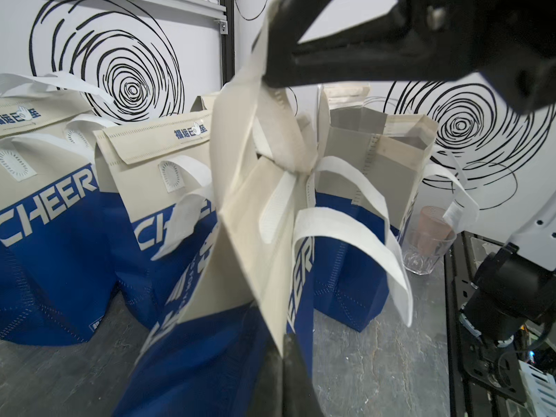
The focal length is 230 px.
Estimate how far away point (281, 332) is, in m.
0.077
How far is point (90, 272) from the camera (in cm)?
31.3
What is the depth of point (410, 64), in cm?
8.7
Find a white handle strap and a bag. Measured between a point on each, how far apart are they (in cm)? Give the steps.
White handle strap: at (182, 162), depth ≈ 24.7 cm
Bag: at (33, 275), depth ≈ 25.5 cm
Difference across the image ≈ 20.2 cm
Depth difference = 25.5 - 24.7 = 0.8 cm
Total distance = √(difference across the image² + depth difference²) = √(20.2² + 0.8²) = 20.2 cm
